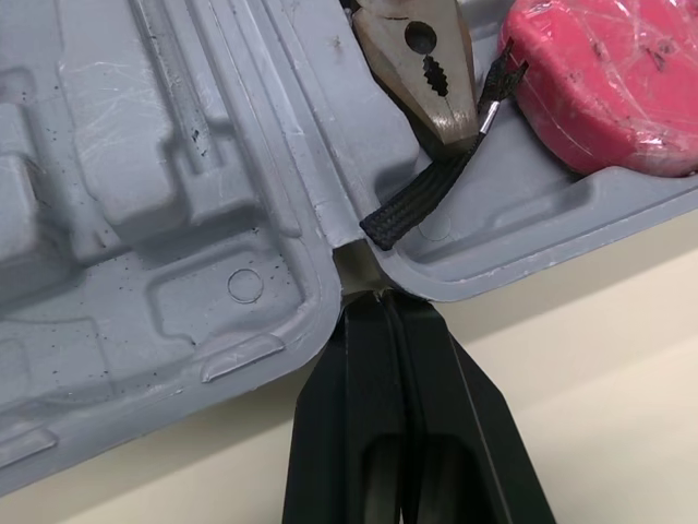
How far does the point at <173, 96> lie from the point of view of this shot in cm? Number only.
9.5

How far does the point at <671, 500> lie from the point of view of this shot in cm? Number only.
9.9

Taking depth into account, what's the distance between the point at <555, 124> and the point at <671, 500> in cm? Number only.
9.3

the depth at the point at <555, 124> in cm? Number only.
10.2

